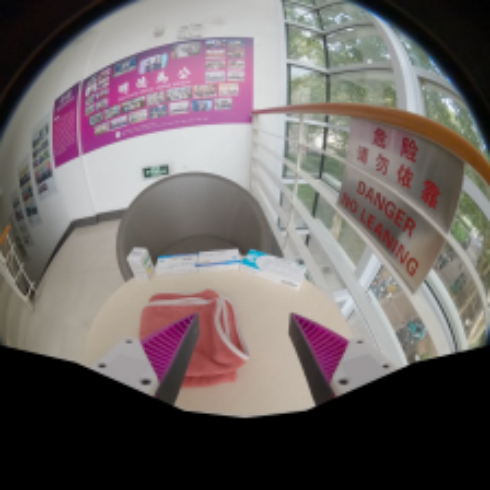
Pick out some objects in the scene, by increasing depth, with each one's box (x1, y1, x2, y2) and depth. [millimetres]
1. small white box: [127, 247, 153, 280]; 409 mm
2. blue and white box: [241, 249, 306, 289]; 441 mm
3. small white box: [155, 254, 199, 276]; 473 mm
4. small white box: [197, 249, 241, 271]; 487 mm
5. gray chair: [116, 173, 282, 280]; 1046 mm
6. green exit sign: [142, 164, 168, 179]; 1943 mm
7. white metal railing: [252, 105, 483, 365]; 2158 mm

